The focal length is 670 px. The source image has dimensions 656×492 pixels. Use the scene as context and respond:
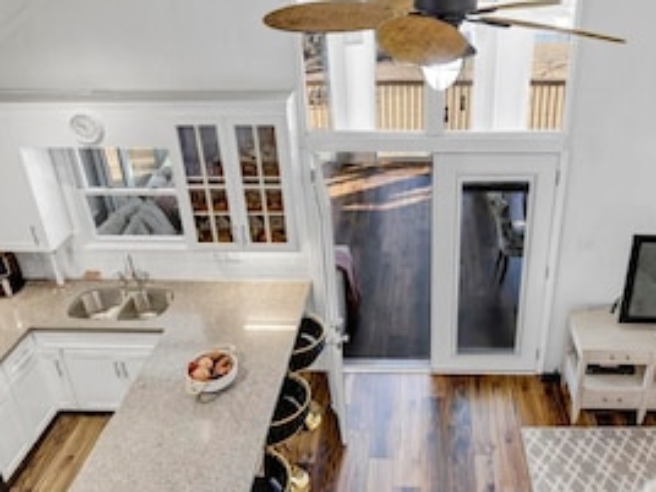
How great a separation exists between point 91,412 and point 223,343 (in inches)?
55.5

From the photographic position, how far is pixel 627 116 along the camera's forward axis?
4061mm

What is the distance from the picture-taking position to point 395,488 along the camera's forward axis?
4079 millimetres

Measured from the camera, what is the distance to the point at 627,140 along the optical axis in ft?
13.5

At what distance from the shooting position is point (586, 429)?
14.4 feet

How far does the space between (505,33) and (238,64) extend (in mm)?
1727

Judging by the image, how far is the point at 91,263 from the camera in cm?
493

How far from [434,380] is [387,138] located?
190 cm

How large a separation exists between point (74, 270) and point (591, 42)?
3716mm

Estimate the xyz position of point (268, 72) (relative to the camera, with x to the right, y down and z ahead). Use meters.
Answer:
(-0.33, -1.04, 4.25)

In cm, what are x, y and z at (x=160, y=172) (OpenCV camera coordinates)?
(-106, -46, 461)

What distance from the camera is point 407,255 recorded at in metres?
6.74

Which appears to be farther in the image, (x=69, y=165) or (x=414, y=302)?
(x=414, y=302)

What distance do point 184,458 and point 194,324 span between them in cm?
129

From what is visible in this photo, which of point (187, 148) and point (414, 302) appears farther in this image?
point (414, 302)

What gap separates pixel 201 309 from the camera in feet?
14.8

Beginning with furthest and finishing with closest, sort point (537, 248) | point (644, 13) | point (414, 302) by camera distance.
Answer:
point (414, 302), point (537, 248), point (644, 13)

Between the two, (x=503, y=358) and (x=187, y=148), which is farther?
(x=503, y=358)

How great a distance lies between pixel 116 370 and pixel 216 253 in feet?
3.32

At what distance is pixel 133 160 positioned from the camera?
4644mm

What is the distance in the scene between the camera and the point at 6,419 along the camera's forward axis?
14.0 feet

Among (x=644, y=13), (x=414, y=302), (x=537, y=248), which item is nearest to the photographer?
(x=644, y=13)

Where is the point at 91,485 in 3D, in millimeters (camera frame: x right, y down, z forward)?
(-1031, 1076, 3067)
